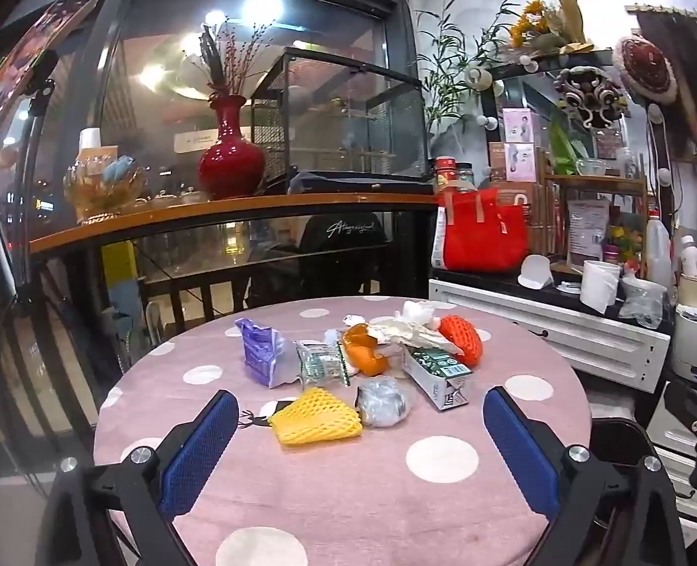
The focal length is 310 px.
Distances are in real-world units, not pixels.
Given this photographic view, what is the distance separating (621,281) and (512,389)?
0.508m

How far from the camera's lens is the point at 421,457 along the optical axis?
254 millimetres

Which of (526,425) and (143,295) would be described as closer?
(526,425)

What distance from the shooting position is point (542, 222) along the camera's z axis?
0.901 meters

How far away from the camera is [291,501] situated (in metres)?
0.207

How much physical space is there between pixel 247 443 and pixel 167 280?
1048 millimetres

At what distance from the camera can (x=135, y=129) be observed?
166.2cm

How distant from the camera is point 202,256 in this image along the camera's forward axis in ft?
4.152

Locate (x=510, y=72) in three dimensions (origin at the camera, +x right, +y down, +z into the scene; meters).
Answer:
(0.637, -0.876, 0.880)

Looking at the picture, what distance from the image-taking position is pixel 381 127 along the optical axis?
131.3cm

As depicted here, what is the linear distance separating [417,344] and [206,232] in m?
1.213

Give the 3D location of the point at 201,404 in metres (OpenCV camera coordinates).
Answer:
(-0.203, 0.161, 0.357)

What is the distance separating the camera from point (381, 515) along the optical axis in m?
0.189

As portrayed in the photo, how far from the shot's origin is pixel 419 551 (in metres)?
0.150

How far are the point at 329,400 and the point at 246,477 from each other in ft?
0.429

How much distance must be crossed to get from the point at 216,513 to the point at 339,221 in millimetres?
1451

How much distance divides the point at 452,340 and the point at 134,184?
809 mm

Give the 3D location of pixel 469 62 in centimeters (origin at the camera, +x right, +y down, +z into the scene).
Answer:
(50.7, -98.1, 99.2)

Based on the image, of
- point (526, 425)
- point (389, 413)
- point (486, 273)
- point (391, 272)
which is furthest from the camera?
point (391, 272)

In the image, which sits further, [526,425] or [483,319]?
[483,319]

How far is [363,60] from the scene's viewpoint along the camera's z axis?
1.560m

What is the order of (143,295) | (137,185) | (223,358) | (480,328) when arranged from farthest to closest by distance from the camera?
(143,295)
(137,185)
(480,328)
(223,358)

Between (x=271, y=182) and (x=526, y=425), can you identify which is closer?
(x=526, y=425)
